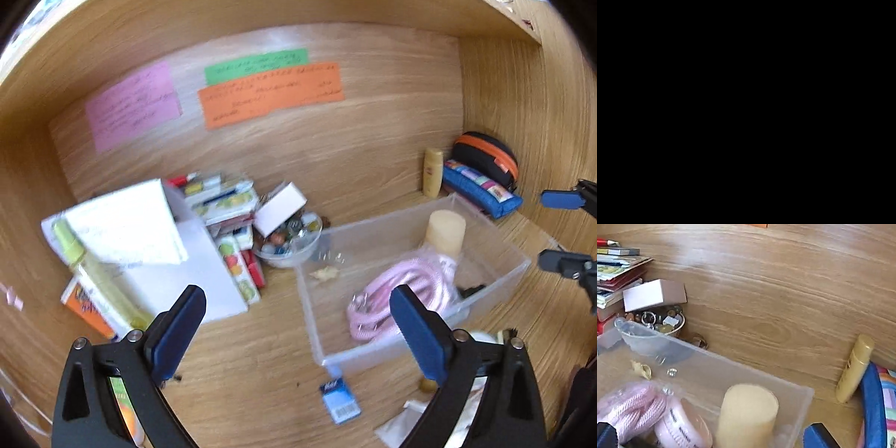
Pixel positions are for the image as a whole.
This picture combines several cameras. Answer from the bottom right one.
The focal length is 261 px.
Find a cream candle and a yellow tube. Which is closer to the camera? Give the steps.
Cream candle: at (745, 424), depth ≈ 22.5 cm
Yellow tube: at (854, 369), depth ≈ 31.7 cm
Comparison: 22.5 < 31.7
Answer: cream candle
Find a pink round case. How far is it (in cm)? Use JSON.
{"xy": [684, 428], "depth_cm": 22.0}
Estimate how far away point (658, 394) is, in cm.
22.6
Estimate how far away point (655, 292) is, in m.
0.352
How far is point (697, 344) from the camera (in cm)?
43.0
